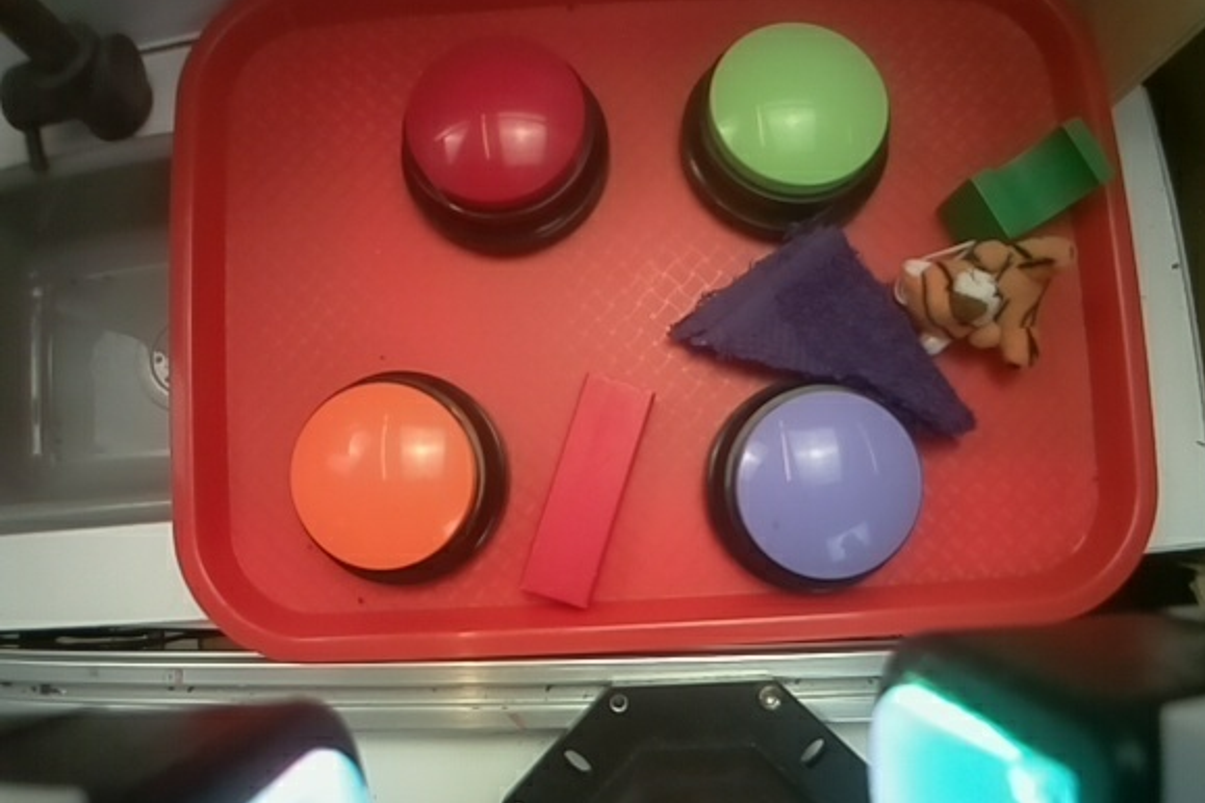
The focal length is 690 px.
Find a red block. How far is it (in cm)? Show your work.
Pixel: (587, 489)
Endpoints: (552, 600), (620, 384)
Size in pixels = √((620 − 552)² + (600 − 384)²) = 226 px
Real size ≈ 9.2 cm
Depth = focal length × real size / size in pixels = 690 × 9.2 / 226 = 28.1 cm
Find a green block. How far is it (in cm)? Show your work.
Pixel: (1027, 184)
Endpoints: (949, 234), (1099, 149)
Size in pixels = √((1099 − 949)² + (234 − 149)²) = 172 px
Real size ≈ 7.0 cm
Depth = focal length × real size / size in pixels = 690 × 7.0 / 172 = 28.1 cm
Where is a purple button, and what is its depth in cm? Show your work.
Pixel: (827, 479)
Endpoints: (712, 487), (923, 487)
Size in pixels = 923 − 712 = 211 px
Real size ≈ 8.1 cm
Depth = focal length × real size / size in pixels = 690 × 8.1 / 211 = 26.5 cm
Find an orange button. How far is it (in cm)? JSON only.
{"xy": [388, 475], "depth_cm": 25.8}
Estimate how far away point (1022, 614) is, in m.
0.277
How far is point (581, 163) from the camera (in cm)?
27.7
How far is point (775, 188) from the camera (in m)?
0.275
